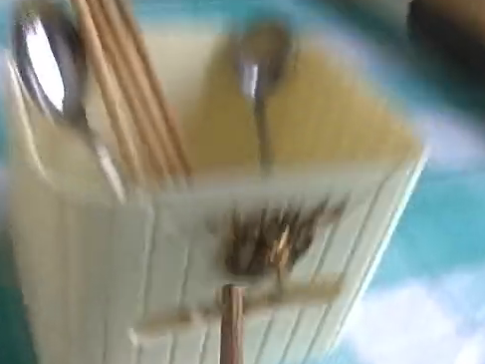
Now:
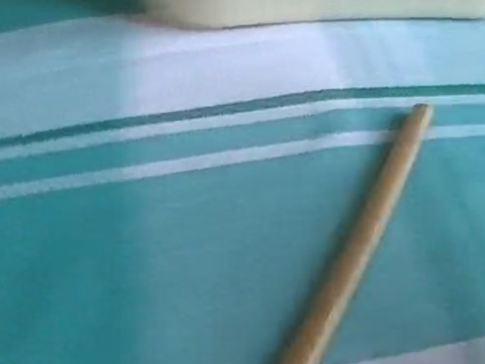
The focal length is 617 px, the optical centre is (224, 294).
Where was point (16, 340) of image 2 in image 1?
out of view
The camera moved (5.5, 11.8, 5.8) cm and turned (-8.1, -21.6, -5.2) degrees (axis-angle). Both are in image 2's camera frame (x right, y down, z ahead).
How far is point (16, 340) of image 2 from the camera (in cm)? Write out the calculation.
Match in image 1: out of view, so can't triangulate
Depth by eye ≈ 15.1 cm
